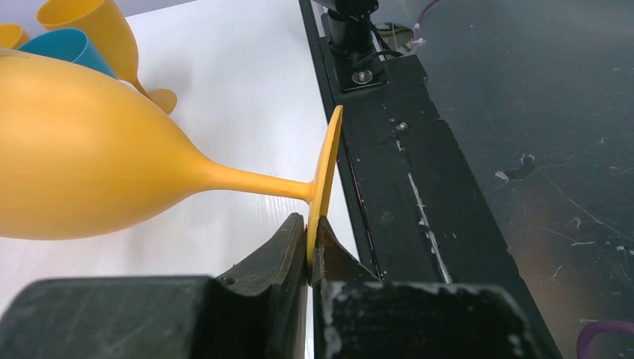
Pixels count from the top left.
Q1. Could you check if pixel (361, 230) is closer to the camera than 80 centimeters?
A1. yes

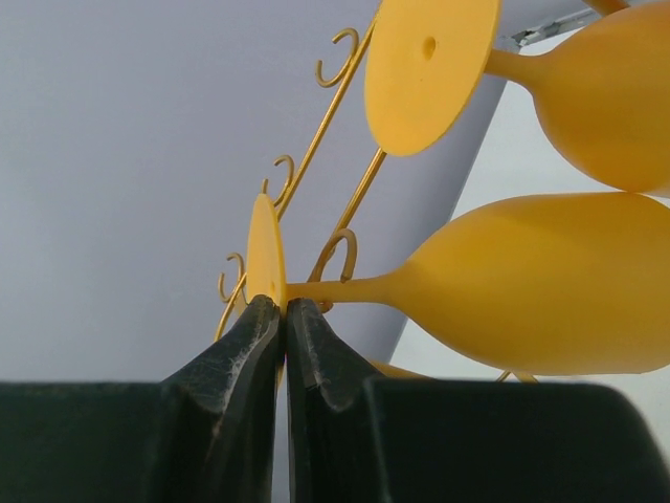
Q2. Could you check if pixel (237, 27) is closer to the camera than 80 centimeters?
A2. yes

